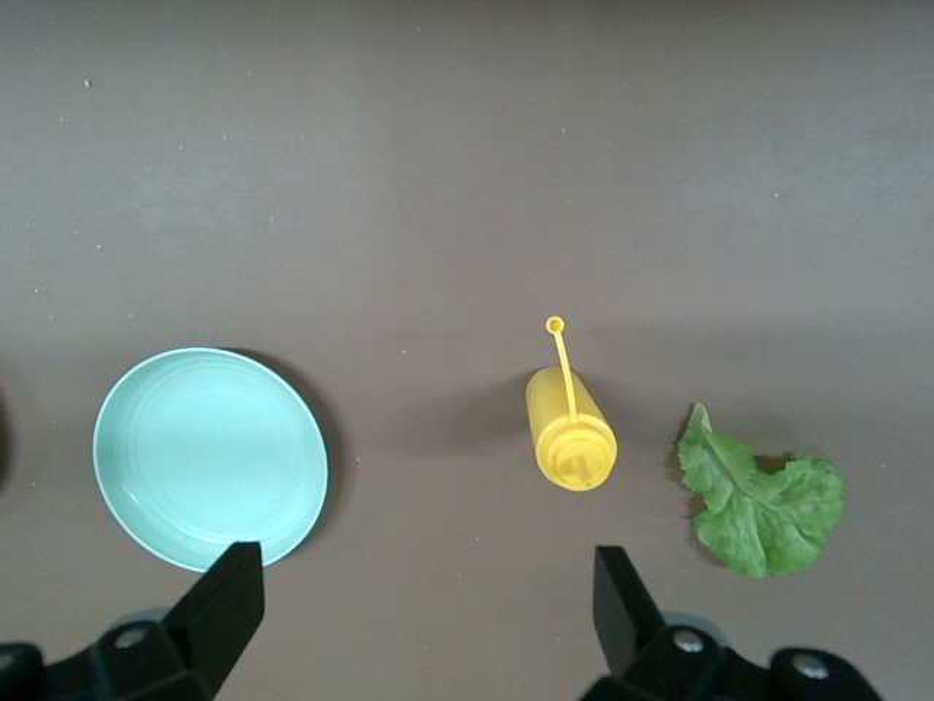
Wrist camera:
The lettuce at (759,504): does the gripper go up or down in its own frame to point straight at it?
down

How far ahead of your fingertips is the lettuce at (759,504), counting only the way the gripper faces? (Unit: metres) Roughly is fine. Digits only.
0.29

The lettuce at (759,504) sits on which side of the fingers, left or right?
right

